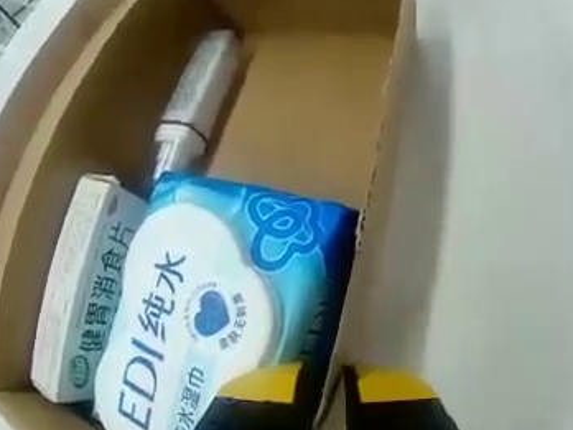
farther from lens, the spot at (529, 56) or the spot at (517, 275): spot at (529, 56)
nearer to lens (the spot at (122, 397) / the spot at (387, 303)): spot at (122, 397)
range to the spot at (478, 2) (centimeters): 20.2
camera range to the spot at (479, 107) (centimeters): 17.6
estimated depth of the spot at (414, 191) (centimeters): 17.3
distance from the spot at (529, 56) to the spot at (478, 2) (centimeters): 6.6
